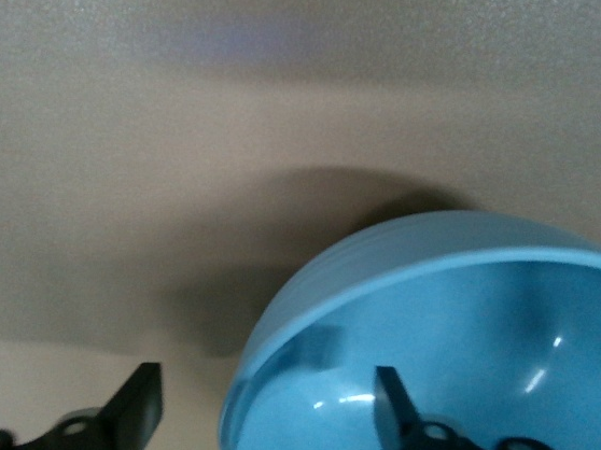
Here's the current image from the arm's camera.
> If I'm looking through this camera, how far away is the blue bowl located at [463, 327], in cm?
about 16.1 centimeters
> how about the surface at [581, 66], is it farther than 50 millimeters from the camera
yes
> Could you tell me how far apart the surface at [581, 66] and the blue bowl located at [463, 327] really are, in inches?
about 3.8 inches
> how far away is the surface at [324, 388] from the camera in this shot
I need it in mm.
about 161 millimeters
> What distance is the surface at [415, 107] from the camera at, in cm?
about 12.5 centimeters
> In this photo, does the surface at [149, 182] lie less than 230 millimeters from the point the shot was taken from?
yes
